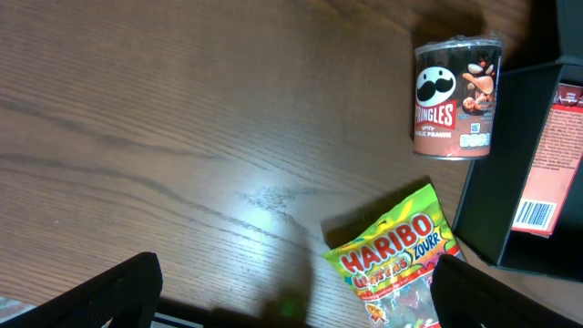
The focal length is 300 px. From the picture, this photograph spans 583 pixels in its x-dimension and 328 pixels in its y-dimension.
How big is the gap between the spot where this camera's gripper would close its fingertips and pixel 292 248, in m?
0.271

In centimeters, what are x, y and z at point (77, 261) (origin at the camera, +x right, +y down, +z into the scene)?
(-27.9, 12.5, 37.9)

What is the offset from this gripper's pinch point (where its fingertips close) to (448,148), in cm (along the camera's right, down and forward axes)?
(13.8, -4.8, 16.4)

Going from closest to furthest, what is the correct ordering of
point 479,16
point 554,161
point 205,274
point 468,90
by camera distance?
point 468,90, point 554,161, point 479,16, point 205,274

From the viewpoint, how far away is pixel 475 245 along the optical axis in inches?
11.60

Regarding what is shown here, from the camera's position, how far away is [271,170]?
1.116 feet

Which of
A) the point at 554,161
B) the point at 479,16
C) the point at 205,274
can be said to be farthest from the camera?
the point at 205,274

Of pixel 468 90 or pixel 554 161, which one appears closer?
pixel 468 90

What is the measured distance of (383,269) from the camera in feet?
1.067

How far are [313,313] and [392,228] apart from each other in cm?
15.3

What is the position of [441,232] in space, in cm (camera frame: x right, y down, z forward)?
(16.5, 7.6, 32.8)

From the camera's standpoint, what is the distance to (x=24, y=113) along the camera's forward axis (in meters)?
0.345

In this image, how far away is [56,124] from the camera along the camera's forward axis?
34.5 cm

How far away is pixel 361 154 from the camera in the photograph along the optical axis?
33.1 centimetres

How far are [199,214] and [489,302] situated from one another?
0.331 m

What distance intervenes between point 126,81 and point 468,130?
354 millimetres

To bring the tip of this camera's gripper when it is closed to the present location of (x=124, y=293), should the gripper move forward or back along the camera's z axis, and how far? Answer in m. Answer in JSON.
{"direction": "back", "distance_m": 0.018}

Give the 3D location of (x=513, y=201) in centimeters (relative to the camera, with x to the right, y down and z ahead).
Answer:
(19.1, 3.2, 25.5)

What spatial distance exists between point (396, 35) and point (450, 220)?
0.701 feet

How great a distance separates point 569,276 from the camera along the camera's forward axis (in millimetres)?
268

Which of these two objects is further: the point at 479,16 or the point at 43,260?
the point at 43,260

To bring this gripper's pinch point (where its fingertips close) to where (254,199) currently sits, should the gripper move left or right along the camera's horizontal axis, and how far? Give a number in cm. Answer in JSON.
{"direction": "left", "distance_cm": 4.5}

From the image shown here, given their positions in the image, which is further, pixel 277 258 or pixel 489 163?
pixel 277 258

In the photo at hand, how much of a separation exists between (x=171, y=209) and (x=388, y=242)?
256mm

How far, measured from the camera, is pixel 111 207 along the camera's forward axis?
1.185 feet

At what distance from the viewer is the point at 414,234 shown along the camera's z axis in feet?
1.062

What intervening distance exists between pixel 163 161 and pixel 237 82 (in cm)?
12.7
